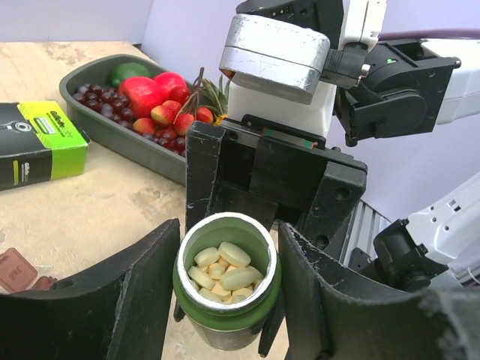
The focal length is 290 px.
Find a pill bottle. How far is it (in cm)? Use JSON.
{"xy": [230, 326], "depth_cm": 11.5}
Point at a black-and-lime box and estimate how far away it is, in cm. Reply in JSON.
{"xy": [43, 148], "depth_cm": 34.4}
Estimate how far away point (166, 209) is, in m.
0.435
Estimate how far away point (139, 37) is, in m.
0.808
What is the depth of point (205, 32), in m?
0.739
